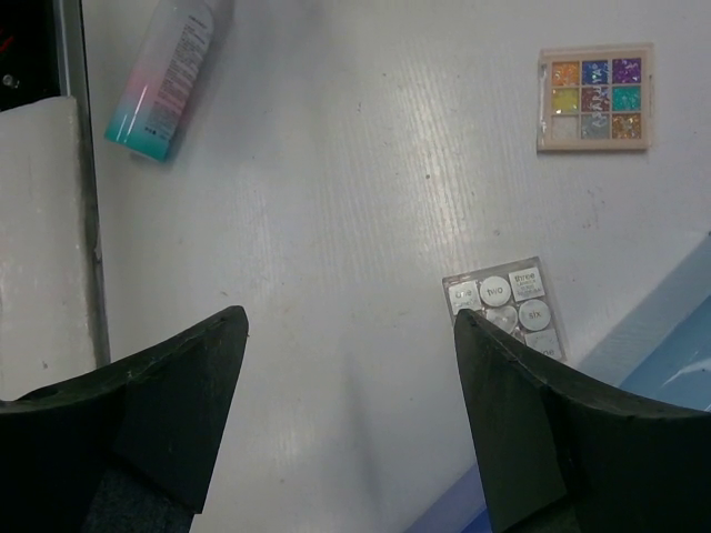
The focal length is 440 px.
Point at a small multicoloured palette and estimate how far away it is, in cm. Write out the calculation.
Pixel: (596, 89)
Opposite edges: (541, 98), (649, 97)
Size in pixels = √((649 - 541)² + (98 - 97)²) = 108 px
Real size ≈ 6.8 cm
Depth = focal length · real size / size in pixels = 440 · 6.8 / 108 = 27.7 cm
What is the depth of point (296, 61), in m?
0.347
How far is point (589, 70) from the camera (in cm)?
29.6
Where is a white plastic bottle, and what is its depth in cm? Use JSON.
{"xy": [144, 122], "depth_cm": 32.6}
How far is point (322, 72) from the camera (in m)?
0.341
